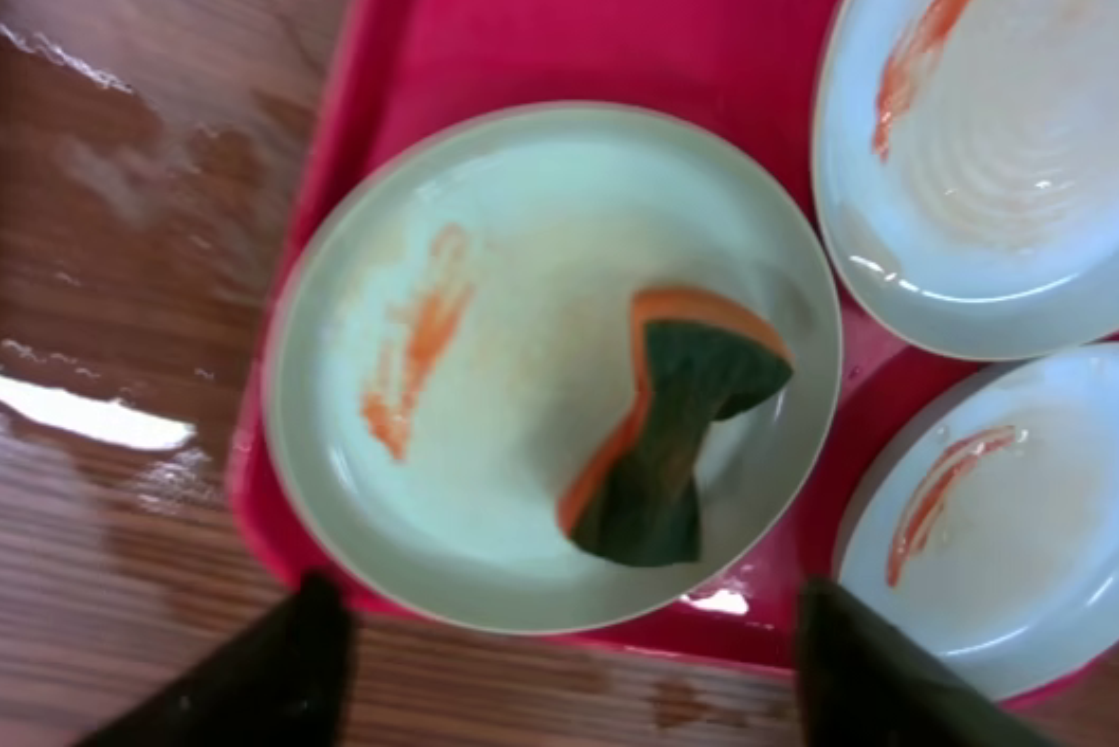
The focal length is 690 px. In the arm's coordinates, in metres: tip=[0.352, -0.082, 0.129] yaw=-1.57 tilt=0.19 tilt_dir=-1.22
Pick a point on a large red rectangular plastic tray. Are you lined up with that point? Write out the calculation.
Large red rectangular plastic tray: pixel (701, 51)
Going straight down, the gripper lands at: (492, 308)
Gap right in the image ≈ 0.065 m
Gap up in the image ≈ 0.077 m
Image right, in the arm's axes = (cos(yaw), sin(yaw)) = (cos(-1.57), sin(-1.57)) = (0.001, -1.000)
Image up, in the arm's axes = (-sin(yaw), cos(yaw)) = (1.000, 0.001)
Move = gap right * image right + gap up * image up = 0.065 * (0.001, -1.000) + 0.077 * (1.000, 0.001) = (0.077, -0.065) m
New position = tip + move = (0.352, -0.082) + (0.077, -0.065) = (0.429, -0.147) m
Distance to move = sqrt(0.077^2 + (-0.065)^2) = 0.101 m
Lined up (within 0.02 m)? 0.101 >= 0.02, so no
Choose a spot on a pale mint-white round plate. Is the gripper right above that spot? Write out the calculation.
Pale mint-white round plate: pixel (451, 390)
Going straight down, the gripper lands at: (492, 308)
Gap right in the image ≈ -0.014 m
Gap up in the image ≈ -0.028 m
Image right, in the arm's axes = (cos(yaw), sin(yaw)) = (cos(-1.57), sin(-1.57)) = (0.001, -1.000)
Image up, in the arm's axes = (-sin(yaw), cos(yaw)) = (1.000, 0.001)
Move = gap right * image right + gap up * image up = -0.014 * (0.001, -1.000) + (-0.028) * (1.000, 0.001) = (-0.028, 0.014) m
New position = tip + move = (0.352, -0.082) + (-0.028, 0.014) = (0.324, -0.068) m
Distance to move = sqrt((-0.028)^2 + 0.014^2) = 0.031 m
Lined up (within 0.02 m)? 0.031 >= 0.02, so no
